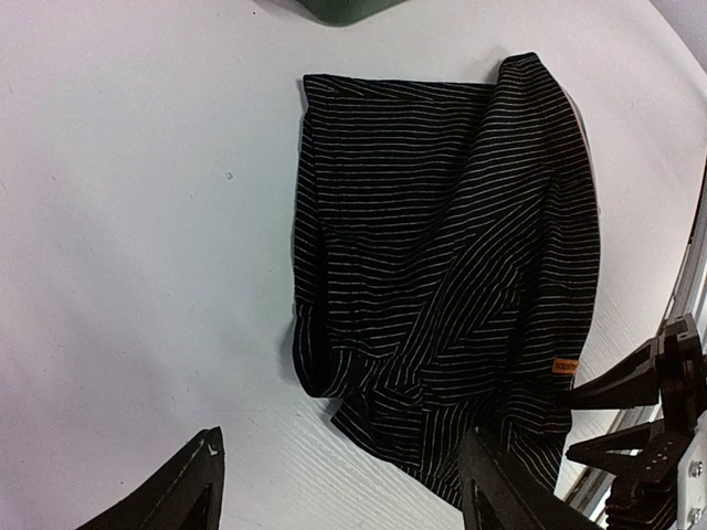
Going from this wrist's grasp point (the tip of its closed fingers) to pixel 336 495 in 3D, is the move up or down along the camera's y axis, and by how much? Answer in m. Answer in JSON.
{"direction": "down", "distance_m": 0.087}

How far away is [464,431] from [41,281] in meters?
0.277

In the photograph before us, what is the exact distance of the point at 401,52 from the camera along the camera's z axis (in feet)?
0.852

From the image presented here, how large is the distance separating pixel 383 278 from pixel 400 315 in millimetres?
23

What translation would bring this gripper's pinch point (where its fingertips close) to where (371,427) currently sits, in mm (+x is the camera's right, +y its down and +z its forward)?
(16, 41, 100)

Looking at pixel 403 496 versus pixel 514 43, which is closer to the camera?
pixel 403 496

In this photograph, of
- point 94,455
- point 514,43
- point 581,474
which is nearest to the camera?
point 94,455

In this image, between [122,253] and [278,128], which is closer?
[122,253]

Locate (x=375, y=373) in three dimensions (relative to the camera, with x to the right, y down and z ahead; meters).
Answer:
(0.017, 0.062, 0.196)

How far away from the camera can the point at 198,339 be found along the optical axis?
197mm

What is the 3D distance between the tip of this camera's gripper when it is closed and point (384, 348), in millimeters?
110

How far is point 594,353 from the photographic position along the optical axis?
0.241m

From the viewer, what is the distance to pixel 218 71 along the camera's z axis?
23.0 cm

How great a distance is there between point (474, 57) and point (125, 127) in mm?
275

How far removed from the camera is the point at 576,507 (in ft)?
0.699

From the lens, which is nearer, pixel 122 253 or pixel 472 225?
pixel 122 253

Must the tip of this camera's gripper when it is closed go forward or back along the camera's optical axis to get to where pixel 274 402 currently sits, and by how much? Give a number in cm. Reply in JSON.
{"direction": "forward", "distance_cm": 10.4}

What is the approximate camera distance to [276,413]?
7.74 inches

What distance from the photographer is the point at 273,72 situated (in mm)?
237

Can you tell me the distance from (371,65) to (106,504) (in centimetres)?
34.7

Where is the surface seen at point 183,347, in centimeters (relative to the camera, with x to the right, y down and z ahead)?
(-8.9, 5.0, 19.4)

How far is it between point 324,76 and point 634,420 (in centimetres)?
37.4

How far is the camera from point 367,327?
0.201 m

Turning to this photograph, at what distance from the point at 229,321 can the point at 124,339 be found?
2.55 inches

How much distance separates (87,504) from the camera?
6.36 inches

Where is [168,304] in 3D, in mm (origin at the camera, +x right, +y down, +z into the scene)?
(-99, 26, 197)

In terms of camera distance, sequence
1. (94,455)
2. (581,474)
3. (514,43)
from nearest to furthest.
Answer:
1. (94,455)
2. (581,474)
3. (514,43)
